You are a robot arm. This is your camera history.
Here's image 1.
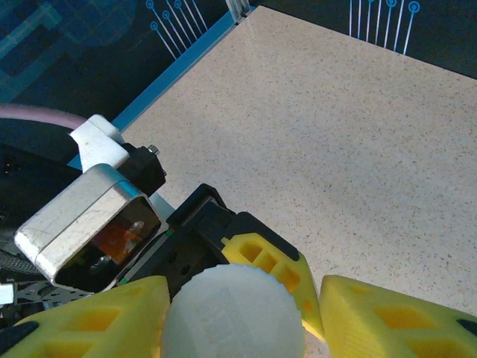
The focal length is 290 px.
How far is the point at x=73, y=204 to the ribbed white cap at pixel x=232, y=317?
They're about 6.9 centimeters apart.
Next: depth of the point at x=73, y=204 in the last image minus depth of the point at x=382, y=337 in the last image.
4.6 centimeters more distance.
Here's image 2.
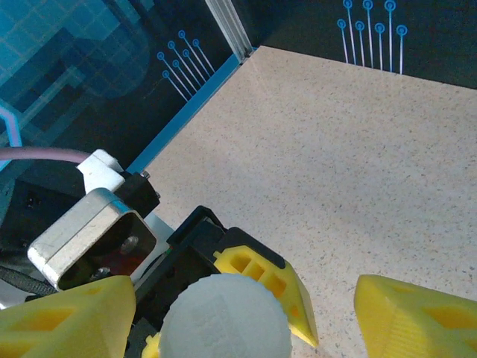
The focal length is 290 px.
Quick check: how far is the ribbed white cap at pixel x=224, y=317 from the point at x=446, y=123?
Around 48.9 centimeters.
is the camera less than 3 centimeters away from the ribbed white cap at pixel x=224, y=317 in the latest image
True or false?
false
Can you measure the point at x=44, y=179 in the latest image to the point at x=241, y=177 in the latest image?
Somewhere around 44.0 centimeters.
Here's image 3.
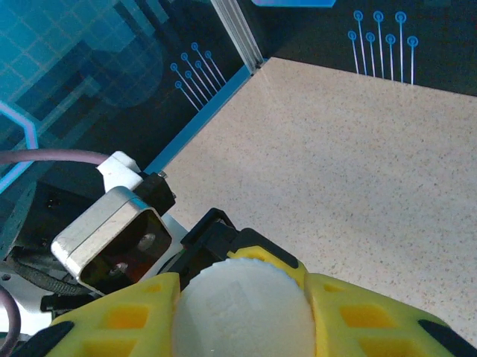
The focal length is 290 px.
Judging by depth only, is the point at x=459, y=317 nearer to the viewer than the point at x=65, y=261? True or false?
false
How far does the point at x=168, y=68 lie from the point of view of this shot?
69.1 centimeters from the camera.
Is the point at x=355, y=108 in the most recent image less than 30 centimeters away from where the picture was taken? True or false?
false
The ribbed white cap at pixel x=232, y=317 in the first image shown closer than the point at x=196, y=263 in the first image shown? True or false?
true
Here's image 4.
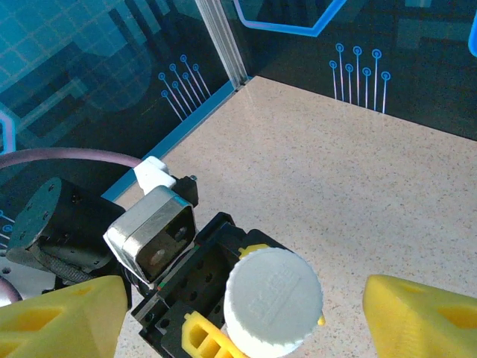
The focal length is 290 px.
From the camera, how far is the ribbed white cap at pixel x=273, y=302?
Its depth is about 11.9 centimeters.
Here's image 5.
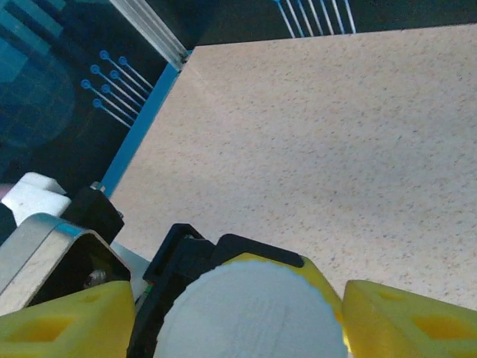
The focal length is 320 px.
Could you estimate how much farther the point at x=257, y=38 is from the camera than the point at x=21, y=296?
Estimated 53.5 centimeters.
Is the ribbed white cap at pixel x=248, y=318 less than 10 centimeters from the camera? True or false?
true
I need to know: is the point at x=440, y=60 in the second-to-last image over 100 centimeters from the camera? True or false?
false
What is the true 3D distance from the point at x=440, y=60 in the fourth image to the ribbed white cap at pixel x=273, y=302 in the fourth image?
Roughly 47.8 centimeters.
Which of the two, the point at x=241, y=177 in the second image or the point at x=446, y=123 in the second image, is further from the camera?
The point at x=241, y=177 in the second image is further.
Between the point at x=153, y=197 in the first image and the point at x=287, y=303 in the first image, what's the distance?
It's about 10.4 centimeters.
